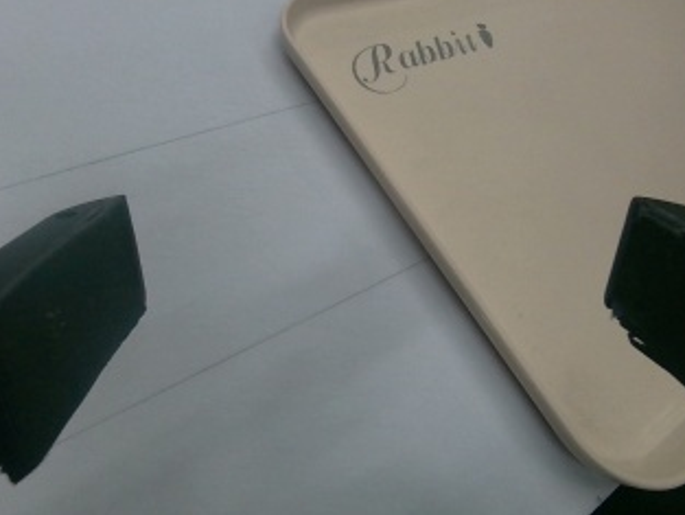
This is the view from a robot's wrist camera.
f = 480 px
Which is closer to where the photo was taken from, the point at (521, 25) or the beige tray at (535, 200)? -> beige tray at (535, 200)
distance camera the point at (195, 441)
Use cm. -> 14.7
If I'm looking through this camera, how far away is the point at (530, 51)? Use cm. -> 26.8
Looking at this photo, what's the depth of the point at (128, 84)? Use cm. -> 19.9
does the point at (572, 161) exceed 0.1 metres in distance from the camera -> yes
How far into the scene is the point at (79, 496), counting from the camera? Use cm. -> 13.5
